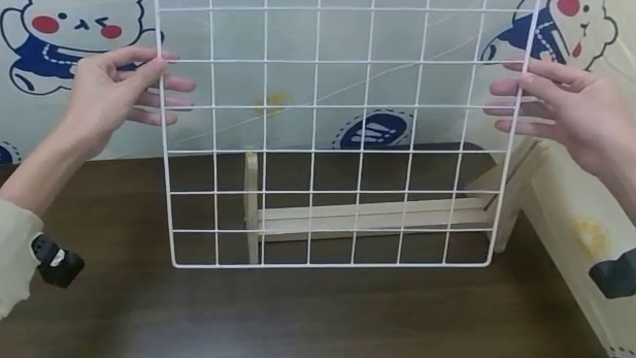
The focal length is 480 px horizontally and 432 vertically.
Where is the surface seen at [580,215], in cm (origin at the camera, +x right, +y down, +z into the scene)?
(31.9, 4.8, 64.7)

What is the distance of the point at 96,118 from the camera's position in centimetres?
38.2

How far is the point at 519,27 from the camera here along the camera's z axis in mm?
683

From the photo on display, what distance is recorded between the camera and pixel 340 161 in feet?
3.916

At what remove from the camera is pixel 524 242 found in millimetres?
765

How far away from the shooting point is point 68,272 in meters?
0.388

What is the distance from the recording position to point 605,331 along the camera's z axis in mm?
666

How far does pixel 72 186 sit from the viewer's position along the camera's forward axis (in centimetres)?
74.1

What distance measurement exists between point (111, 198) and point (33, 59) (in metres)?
0.269

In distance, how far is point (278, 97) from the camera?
729 millimetres

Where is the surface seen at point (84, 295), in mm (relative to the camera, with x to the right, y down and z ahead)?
(-313, 174, 627)

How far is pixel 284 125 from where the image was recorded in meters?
0.812

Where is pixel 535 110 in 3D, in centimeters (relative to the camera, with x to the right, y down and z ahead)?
(21.4, -7.6, 50.9)
